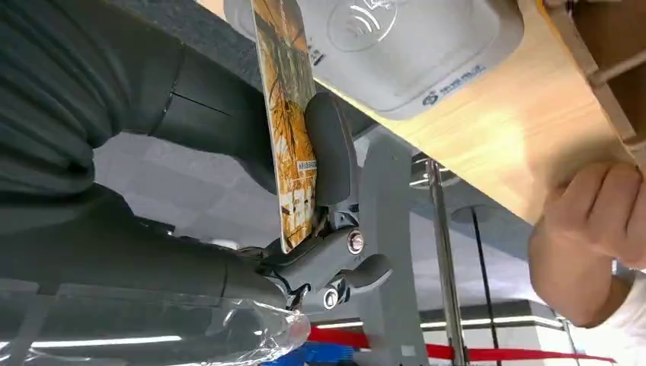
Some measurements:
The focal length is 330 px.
How much farther than the point at (588, 61) is the sensor at (404, 46) from the camera?
That's about 65 mm.
How much farther than the point at (378, 24) is the point at (447, 91) from the camera?
That's about 26 mm.
distance from the point at (447, 91) to the point at (378, 24)?
Estimated: 54 mm.
What's the distance from my viewpoint to the point at (487, 40)?
Looks like 154 mm.
Tell me the distance between the sensor at (404, 46) and the point at (487, 40).
It comes to 39 mm.
Give me the range from the camera to the point at (324, 40).
156 mm or so.
